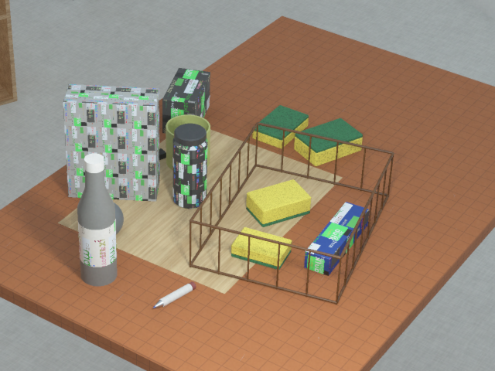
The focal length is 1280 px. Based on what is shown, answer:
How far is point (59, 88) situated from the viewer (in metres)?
4.458

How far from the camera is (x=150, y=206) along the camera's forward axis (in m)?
2.288

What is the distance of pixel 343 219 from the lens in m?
2.214

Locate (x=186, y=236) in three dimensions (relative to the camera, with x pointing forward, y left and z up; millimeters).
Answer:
(2220, 106, -88)

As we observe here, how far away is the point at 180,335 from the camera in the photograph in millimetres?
2010

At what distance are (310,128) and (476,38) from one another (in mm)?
2563

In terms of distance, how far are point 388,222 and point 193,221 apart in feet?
1.257

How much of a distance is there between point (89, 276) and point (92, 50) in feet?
8.823

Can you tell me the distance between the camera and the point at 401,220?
7.477 ft

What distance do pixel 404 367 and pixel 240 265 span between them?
1.311m

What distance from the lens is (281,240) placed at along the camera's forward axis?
7.137 feet

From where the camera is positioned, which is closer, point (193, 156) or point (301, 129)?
point (193, 156)

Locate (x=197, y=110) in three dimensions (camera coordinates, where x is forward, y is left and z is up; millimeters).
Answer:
(2467, 96, 143)

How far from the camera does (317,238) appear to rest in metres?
2.166

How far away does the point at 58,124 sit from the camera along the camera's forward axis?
4.265m

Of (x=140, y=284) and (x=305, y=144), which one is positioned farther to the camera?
(x=305, y=144)

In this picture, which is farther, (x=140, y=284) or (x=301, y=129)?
(x=301, y=129)

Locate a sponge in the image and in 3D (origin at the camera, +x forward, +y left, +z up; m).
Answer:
[278,202], at (2.247, -0.053, -0.030)
